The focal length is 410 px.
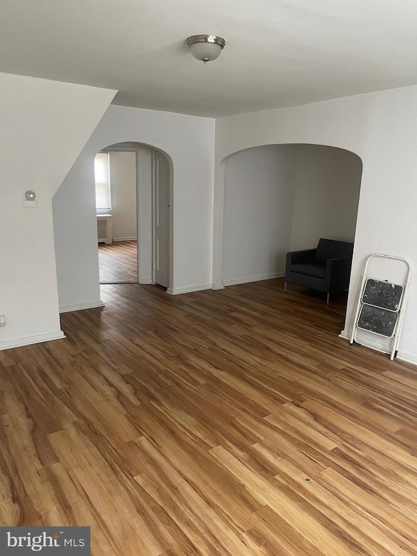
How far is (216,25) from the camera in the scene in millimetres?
2295

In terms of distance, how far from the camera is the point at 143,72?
333cm

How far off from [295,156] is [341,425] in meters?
5.09

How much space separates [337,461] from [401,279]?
6.95 feet

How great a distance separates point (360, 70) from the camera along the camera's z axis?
3162 millimetres

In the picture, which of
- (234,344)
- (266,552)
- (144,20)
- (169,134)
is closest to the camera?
(266,552)

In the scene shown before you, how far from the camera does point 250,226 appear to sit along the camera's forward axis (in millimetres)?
6648

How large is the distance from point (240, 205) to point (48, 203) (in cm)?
320

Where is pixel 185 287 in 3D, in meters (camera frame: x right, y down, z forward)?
(-0.35, 0.15, 6.12)

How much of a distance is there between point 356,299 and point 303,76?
7.51 ft

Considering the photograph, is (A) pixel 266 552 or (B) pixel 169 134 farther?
(B) pixel 169 134

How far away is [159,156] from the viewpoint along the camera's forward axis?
19.5ft

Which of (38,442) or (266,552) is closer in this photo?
(266,552)

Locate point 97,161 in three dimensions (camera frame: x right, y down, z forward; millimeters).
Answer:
(-2812, -2953, 10258)

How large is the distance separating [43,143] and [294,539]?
3703 mm

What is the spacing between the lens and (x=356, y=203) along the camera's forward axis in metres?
6.15

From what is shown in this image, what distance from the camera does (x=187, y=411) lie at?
3.00 m

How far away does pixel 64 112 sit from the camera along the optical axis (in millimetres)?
3822

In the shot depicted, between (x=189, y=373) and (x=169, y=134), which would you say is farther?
(x=169, y=134)

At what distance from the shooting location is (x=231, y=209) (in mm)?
6352

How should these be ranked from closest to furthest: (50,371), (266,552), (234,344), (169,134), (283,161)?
(266,552) < (50,371) < (234,344) < (169,134) < (283,161)

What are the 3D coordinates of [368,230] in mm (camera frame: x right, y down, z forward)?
(1641, -488, 4156)

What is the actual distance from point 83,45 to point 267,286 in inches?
182
